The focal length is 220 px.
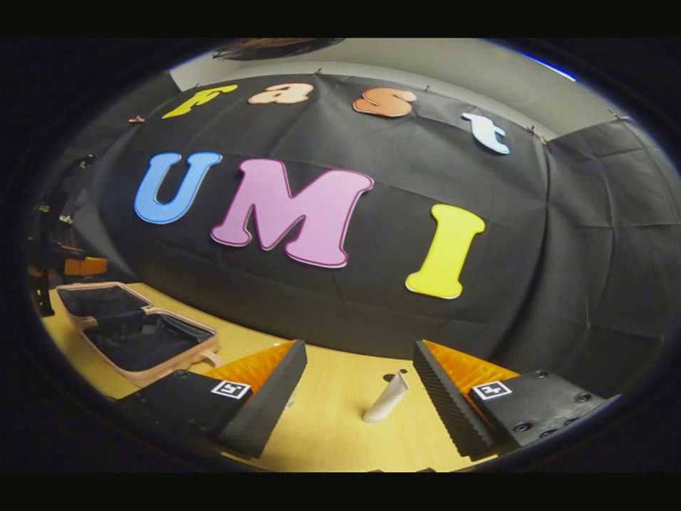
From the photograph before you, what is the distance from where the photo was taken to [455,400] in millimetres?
58

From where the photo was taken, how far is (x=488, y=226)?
515 mm

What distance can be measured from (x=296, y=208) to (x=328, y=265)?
18.1 centimetres

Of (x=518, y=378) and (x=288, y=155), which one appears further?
(x=288, y=155)

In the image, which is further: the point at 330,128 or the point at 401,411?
the point at 330,128

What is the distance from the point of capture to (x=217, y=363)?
326 millimetres

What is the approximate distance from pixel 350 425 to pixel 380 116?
0.883 metres

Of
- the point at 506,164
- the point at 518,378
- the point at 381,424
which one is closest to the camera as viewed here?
the point at 518,378

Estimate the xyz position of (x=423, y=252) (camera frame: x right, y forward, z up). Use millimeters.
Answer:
(211, 526, 12)

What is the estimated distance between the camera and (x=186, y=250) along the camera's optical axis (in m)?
0.537

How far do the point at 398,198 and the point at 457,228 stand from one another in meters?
0.188

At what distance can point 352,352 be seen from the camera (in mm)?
579

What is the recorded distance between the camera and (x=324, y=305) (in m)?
0.551

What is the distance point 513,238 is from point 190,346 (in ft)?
3.208

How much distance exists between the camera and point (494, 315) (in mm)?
545

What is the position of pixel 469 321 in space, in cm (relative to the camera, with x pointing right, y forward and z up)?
(40.2, 55.0, -22.7)

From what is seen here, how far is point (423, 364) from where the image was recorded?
0.351 feet

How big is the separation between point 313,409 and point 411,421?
0.212m

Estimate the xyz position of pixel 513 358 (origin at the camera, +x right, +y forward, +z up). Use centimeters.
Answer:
(61.4, 46.9, -40.5)

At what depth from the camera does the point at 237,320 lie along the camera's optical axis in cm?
57.6

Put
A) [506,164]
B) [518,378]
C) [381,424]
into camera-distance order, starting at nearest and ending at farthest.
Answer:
[518,378] → [381,424] → [506,164]

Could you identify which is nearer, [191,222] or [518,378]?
[518,378]

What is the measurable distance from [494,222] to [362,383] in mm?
636
